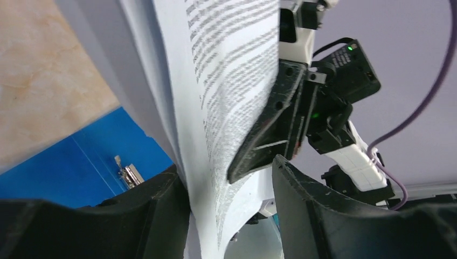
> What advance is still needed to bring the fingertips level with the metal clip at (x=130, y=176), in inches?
About 5.6 in
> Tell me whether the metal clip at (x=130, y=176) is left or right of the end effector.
Left
